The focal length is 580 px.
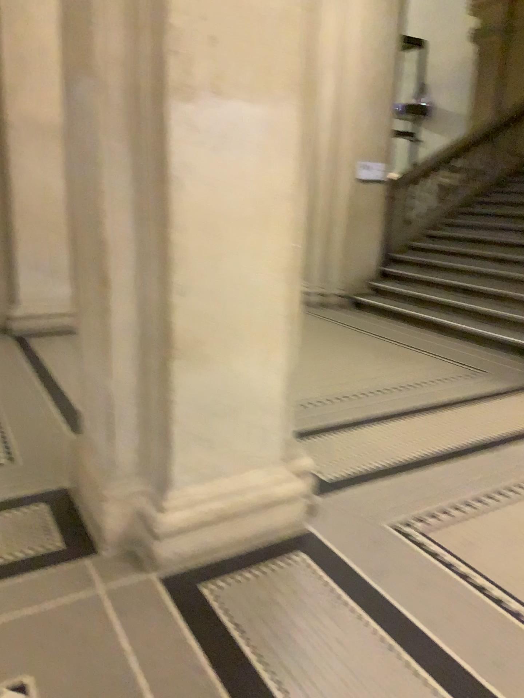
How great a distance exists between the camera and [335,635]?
77.0 inches

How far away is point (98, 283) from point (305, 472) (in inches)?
52.2

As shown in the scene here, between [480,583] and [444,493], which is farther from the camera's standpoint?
[444,493]

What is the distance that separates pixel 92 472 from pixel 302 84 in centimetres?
181

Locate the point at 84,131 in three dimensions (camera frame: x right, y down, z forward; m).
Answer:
(-0.62, -0.75, 2.06)

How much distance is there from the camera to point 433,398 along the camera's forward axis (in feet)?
14.1

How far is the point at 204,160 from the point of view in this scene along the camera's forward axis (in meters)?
2.04

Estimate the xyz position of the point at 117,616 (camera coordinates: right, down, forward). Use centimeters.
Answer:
(-50, 96, 202)

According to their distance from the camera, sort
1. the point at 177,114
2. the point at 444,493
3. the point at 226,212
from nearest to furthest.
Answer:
the point at 177,114 < the point at 226,212 < the point at 444,493

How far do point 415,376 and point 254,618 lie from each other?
3.12 meters

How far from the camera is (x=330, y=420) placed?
12.5 feet

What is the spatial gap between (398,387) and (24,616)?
3.18m

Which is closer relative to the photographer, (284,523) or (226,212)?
(226,212)

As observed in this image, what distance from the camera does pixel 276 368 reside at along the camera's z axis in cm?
240

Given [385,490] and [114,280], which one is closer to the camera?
[114,280]

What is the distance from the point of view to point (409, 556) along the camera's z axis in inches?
94.1

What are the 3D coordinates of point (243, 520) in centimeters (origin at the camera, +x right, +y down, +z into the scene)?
(-7, 74, 240)

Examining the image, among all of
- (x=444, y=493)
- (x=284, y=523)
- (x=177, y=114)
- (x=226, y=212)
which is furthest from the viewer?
(x=444, y=493)

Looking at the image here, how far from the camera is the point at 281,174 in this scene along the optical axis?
2203mm

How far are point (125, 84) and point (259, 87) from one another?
1.54 feet

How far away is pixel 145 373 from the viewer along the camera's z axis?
235 centimetres

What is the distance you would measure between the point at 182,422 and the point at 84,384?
43 cm

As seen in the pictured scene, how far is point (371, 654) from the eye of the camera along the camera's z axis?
188cm
